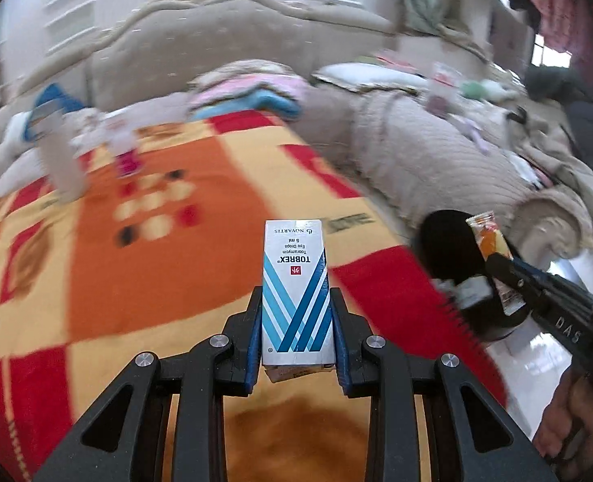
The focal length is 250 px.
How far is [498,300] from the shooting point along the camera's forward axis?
296mm

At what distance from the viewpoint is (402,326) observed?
178 mm

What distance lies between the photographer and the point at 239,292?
196 millimetres

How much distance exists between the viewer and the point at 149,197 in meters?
0.282

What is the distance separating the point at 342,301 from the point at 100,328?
0.207 meters

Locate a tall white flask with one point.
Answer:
(63, 161)

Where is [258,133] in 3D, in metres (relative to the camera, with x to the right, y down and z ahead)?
(-0.068, -0.193, 0.418)

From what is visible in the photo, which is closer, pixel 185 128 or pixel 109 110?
pixel 185 128

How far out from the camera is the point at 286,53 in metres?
1.241

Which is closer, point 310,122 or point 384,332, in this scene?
point 384,332

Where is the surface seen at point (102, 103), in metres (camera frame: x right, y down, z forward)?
(-1.192, -0.835, 1.010)

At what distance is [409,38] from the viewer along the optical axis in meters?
1.300

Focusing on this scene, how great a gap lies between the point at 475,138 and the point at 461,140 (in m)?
0.073

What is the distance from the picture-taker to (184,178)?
30.8 centimetres

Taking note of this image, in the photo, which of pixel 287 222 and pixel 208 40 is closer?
pixel 287 222

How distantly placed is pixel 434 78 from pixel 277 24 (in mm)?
974

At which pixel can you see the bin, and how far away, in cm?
(450, 246), 34.7 cm

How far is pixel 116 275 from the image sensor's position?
0.200 meters

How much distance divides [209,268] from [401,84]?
1487mm
